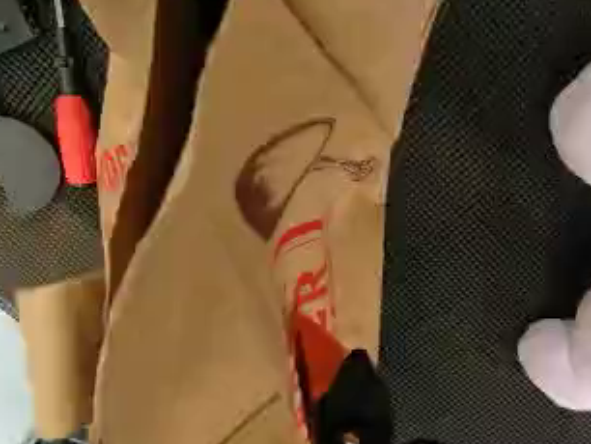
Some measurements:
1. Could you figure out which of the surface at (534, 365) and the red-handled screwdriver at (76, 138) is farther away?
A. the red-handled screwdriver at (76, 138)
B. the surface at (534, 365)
B
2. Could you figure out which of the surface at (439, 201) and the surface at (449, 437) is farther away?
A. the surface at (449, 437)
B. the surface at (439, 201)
A
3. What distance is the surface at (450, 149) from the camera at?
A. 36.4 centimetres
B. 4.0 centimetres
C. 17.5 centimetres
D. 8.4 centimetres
A
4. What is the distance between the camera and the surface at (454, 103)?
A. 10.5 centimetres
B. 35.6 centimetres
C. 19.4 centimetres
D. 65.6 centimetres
B
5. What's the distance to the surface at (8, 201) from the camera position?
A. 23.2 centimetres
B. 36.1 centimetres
B
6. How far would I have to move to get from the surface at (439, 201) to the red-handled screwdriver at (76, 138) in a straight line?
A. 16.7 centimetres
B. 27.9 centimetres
B
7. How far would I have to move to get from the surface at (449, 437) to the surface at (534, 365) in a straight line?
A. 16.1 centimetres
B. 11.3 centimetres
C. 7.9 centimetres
B
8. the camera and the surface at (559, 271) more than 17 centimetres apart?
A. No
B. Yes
B
